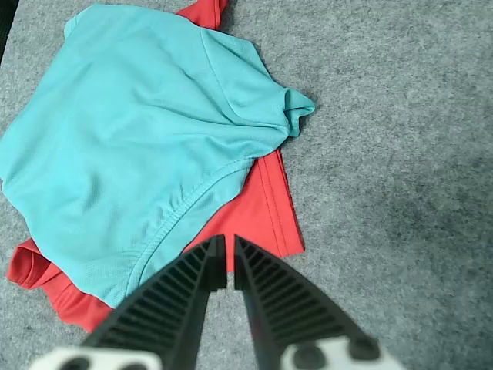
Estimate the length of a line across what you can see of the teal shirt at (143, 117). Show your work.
Actual size ≈ 23.5 cm
Opposite edges: (30, 232), (226, 34)
Size in pixels = √((226 - 30)² + (232 - 34)²) = 279 px
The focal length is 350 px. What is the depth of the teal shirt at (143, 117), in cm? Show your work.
Depth = focal length × actual size / size in pixels = 350 × 23.5 / 279 = 29.5 cm
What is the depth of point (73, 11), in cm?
40.8
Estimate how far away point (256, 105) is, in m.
0.26
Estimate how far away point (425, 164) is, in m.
0.24
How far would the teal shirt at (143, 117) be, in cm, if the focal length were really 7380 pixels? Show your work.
Depth = focal length × actual size / size in pixels = 7380 × 23.5 / 279 = 621.6 cm
